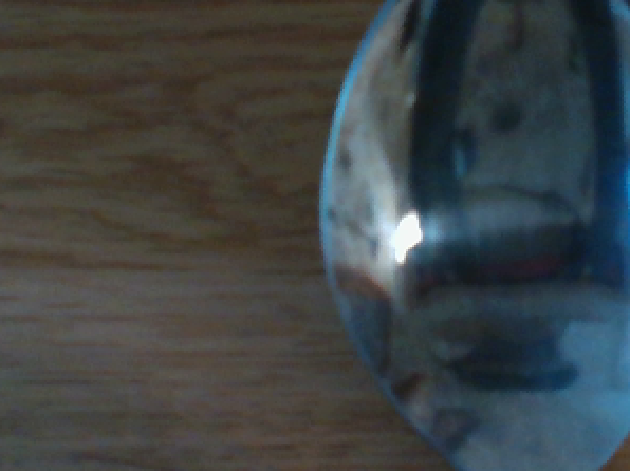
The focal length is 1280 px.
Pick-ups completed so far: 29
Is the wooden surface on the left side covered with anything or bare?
The wooden surface on the left is bare.
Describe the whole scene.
A shiny, rounded metal spoon lies on a brown wooden surface with visible grain. Its polished surface shows dark, distorted reflections and one bright spot of light. The picture is dim and a little blurry.
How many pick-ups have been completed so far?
29 pick-ups
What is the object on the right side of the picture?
A shiny metal spoon
Where along the depth axis is the spoon at pixel (529,201), counting from the camera? (Unit: cm) Leave out the unit.
12.1
